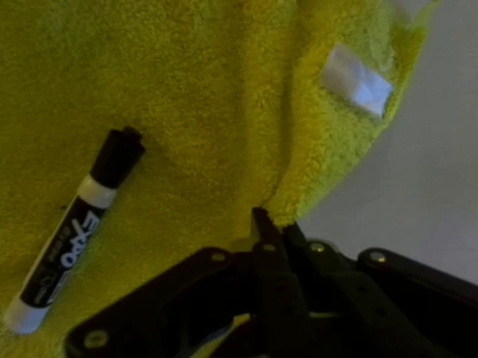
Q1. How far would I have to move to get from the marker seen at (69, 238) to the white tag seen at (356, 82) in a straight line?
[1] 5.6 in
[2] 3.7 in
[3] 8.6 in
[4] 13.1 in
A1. 1

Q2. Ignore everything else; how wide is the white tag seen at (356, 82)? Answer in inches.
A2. 0.6 in.

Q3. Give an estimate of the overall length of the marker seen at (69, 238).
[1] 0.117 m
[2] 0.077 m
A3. 1

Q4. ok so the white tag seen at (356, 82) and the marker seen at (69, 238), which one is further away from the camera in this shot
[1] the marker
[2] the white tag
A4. 1

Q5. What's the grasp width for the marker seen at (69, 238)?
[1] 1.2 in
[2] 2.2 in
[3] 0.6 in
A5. 3

